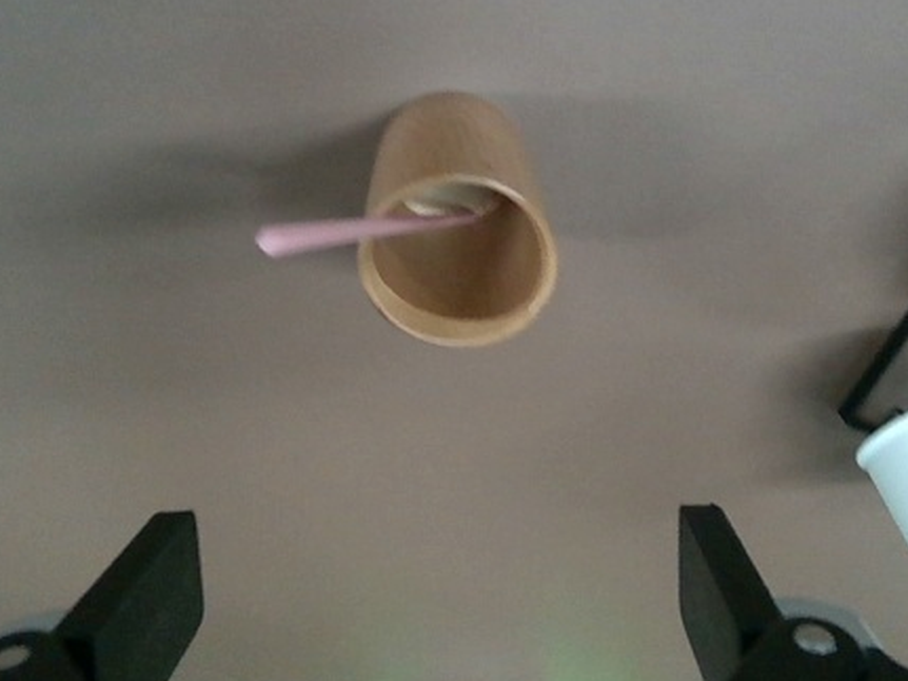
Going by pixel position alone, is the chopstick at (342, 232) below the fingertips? No.
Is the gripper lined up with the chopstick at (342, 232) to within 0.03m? No.
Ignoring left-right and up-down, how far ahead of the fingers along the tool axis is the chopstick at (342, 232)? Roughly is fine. 5in.
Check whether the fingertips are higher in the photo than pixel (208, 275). No.
